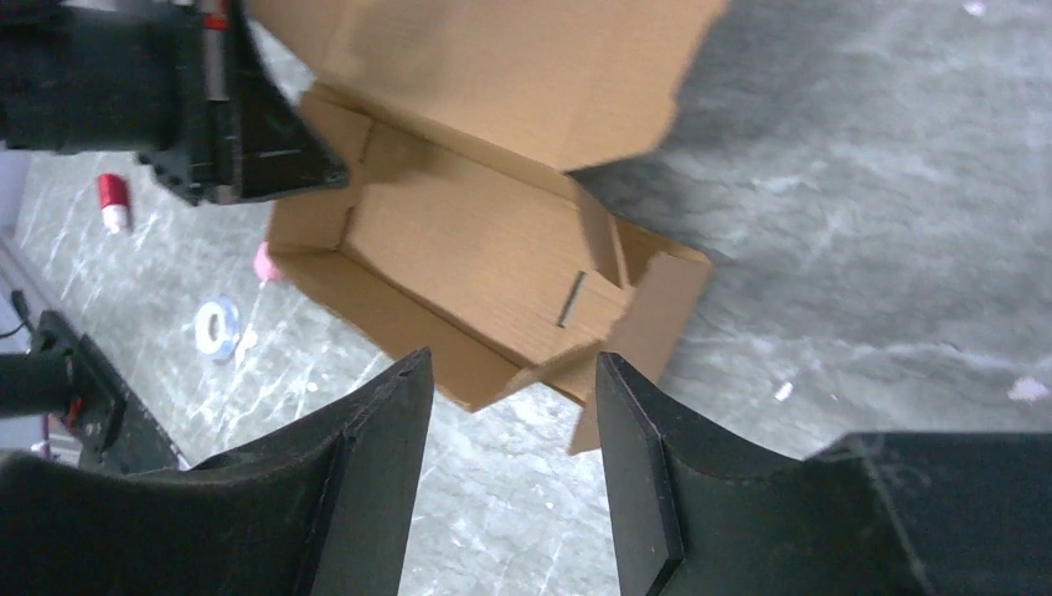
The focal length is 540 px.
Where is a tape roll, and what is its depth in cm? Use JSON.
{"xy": [217, 329], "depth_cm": 42.3}
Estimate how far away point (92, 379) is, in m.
0.514
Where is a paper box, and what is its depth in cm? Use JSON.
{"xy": [476, 96], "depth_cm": 23.0}
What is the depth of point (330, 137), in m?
0.320
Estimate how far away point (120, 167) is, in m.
0.523
